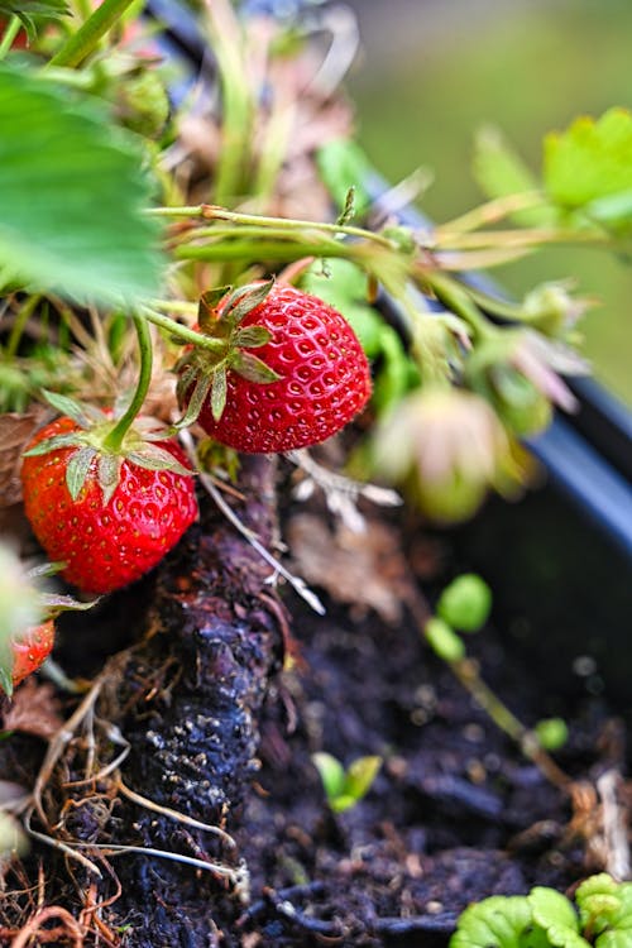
Where along the depth axis is the strawberry at <282, 369>, counting from the camera?
Answer:
237 mm.
Where along the depth axis is the plant stalk at <508, 722>, counting from the camera?
Answer:
331 mm.
Where along the depth axis is the strawberry stem at <139, 389>, counting from the camera?
Answer:
233 mm.
Where along the depth axis is the thin twig at <249, 532>, counting from the camera?
Answer:
264 mm.
Where along the depth axis is the green seedling sprout at <467, 670>, counting from the camera?
Answer:
337 mm.
